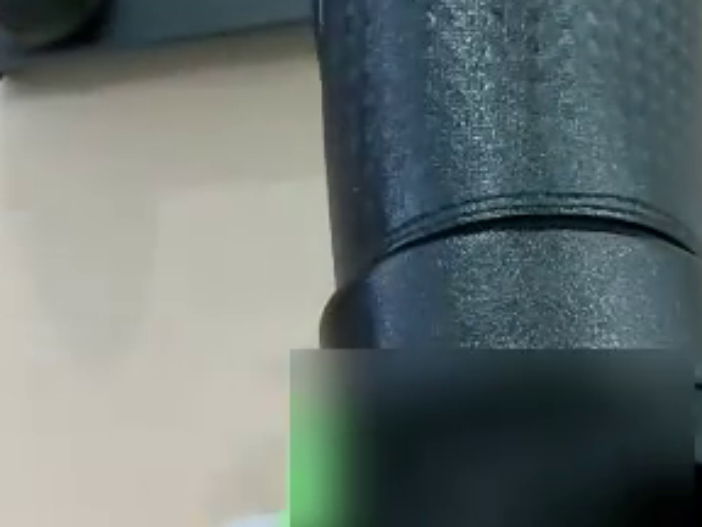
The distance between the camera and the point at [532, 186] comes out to 4.5 inches.
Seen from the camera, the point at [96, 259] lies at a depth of 19.0 inches.
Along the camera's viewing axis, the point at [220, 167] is 19.2 inches out.
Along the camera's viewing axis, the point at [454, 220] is 4.6 inches out.
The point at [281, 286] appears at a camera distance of 18.7 inches.
